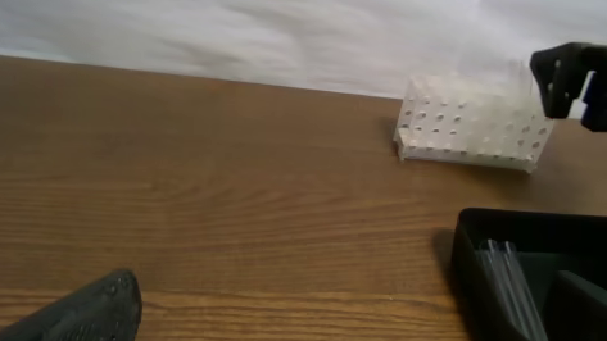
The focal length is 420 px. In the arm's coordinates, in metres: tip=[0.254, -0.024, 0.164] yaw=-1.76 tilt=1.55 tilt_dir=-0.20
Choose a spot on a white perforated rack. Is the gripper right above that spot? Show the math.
White perforated rack: at (471, 122)
Going straight down, the gripper lands: below the image
Error right in the image ≈ 0.154 m
Error up in the image ≈ 0.385 m
Image right, in the arm's axes = (cos(yaw), sin(yaw)) = (cos(-1.76), sin(-1.76)) = (-0.188, -0.982)
Image up, in the arm's axes = (-sin(yaw), cos(yaw)) = (0.982, -0.188)
Move = error right * image right + error up * image up = 0.154 * (-0.188, -0.982) + 0.385 * (0.982, -0.188) = (0.349, -0.224) m
Goal = tip + move = (0.254, -0.024) + (0.349, -0.224) = (0.603, -0.248) m
Distance to move = sqrt(0.349^2 + (-0.224)^2) = 0.415 m
Lined up (within 0.02 m)? 0.415 >= 0.02, so no
